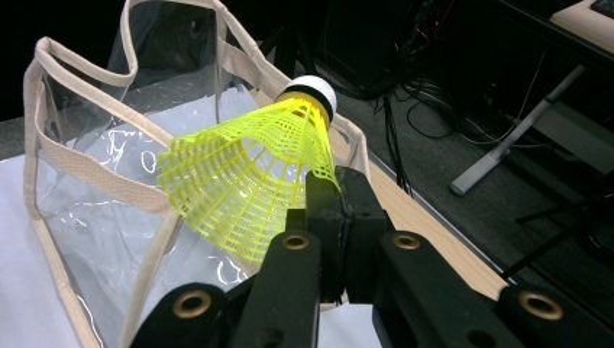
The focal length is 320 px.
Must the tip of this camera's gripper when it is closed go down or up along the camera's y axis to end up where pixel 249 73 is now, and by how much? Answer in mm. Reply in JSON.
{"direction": "up", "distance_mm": 102}

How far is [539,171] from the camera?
5.053ft

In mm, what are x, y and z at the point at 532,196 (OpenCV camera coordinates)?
(1030, 104, 1427)

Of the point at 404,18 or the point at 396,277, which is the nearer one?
the point at 396,277

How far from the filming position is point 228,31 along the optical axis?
0.29 meters

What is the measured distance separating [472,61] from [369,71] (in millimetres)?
511

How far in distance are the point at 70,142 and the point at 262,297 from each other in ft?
0.86

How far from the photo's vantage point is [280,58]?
145.0 cm

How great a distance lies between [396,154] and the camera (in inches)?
56.14

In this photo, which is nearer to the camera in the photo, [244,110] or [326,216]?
[326,216]

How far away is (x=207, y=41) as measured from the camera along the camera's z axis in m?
0.32

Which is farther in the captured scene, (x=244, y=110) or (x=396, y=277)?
(x=244, y=110)

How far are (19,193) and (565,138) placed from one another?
1.65m

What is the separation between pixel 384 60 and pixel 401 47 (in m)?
0.18

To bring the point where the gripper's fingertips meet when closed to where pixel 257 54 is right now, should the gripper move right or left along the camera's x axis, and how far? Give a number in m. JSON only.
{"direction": "left", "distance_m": 0.047}

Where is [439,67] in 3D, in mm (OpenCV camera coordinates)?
(734, -586, 1731)

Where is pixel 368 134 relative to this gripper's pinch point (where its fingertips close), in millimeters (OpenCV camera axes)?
(285, -194, 1381)

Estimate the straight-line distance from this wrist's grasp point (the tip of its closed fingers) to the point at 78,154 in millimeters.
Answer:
191

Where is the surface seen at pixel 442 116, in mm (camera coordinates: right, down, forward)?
(724, -303, 1672)

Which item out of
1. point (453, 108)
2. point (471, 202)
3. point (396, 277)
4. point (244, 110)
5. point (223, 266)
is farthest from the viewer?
point (453, 108)

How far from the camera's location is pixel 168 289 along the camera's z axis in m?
0.32

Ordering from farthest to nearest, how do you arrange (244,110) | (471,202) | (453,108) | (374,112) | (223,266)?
1. (453,108)
2. (374,112)
3. (471,202)
4. (244,110)
5. (223,266)

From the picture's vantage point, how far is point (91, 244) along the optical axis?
0.33m

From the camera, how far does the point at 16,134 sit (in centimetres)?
93.3

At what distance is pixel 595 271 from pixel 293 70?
1533 mm

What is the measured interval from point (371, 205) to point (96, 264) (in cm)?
33.7

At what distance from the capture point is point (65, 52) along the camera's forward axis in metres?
0.23
